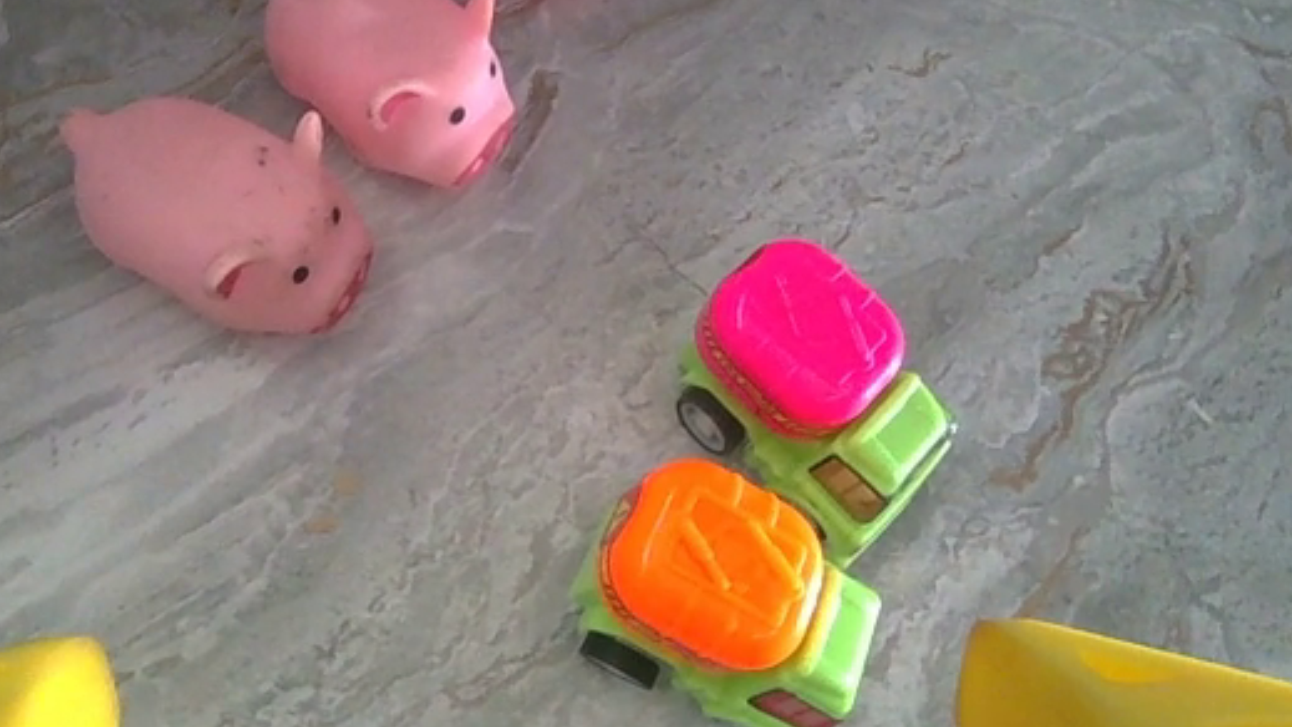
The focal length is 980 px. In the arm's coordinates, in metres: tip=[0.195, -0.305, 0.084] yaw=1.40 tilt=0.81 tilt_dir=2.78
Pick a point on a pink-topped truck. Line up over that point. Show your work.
Pink-topped truck: pixel (815, 369)
Spot straight below the gripper: (445, 673)
Offset right in the image ≈ 0.051 m
Offset up in the image ≈ 0.043 m
Image right, in the arm's axes = (cos(yaw), sin(yaw)) = (cos(1.40), sin(1.40)) = (0.170, 0.985)
Image up, in the arm's axes = (-sin(yaw), cos(yaw)) = (-0.985, 0.170)
Move = offset right · image right + offset up · image up = 0.051 · (0.170, 0.985) + 0.043 · (-0.985, 0.170) = (-0.034, 0.058) m
Goal = tip + move = (0.195, -0.305) + (-0.034, 0.058) = (0.161, -0.247) m
Length of the move = √((-0.034)² + 0.058²) = 0.067 m
Already lined up (within 0.02 m)? 0.067 ≥ 0.02, so no
